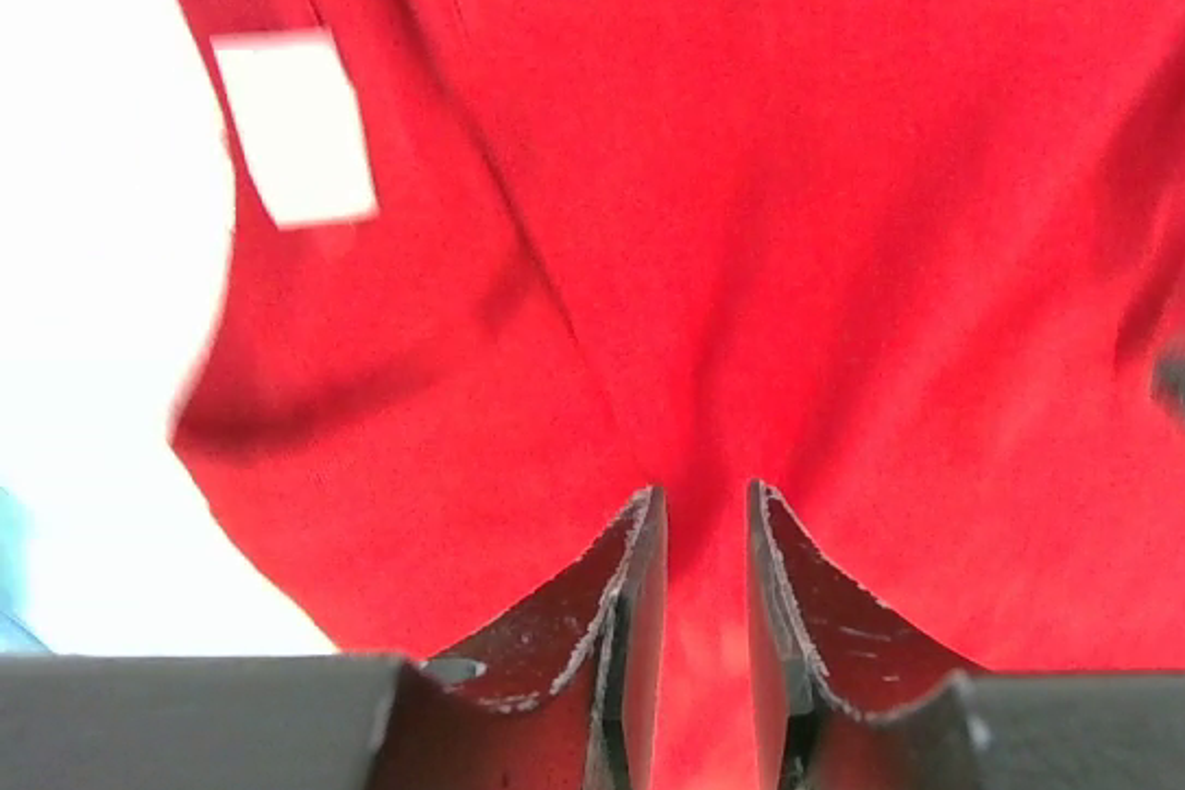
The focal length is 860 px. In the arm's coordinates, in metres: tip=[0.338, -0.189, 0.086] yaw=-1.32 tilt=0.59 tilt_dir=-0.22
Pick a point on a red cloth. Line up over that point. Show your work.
Red cloth: pixel (826, 186)
Where the gripper would land: (621, 381)
Offset right in the image ≈ 0.052 m
Offset up in the image ≈ 0.046 m
Image right, in the arm's axes = (cos(yaw), sin(yaw)) = (cos(-1.32), sin(-1.32)) = (0.248, -0.969)
Image up, in the arm's axes = (-sin(yaw), cos(yaw)) = (0.969, 0.248)
Move = offset right × image right + offset up × image up = 0.052 × (0.248, -0.969) + 0.046 × (0.969, 0.248) = (0.057, -0.039) m
Target = tip + move = (0.338, -0.189) + (0.057, -0.039) = (0.395, -0.228) m
Length of the move = √(0.057² + (-0.039)²) = 0.069 m
Lined up already (within 0.02 m)? 0.069 ≥ 0.02, so no
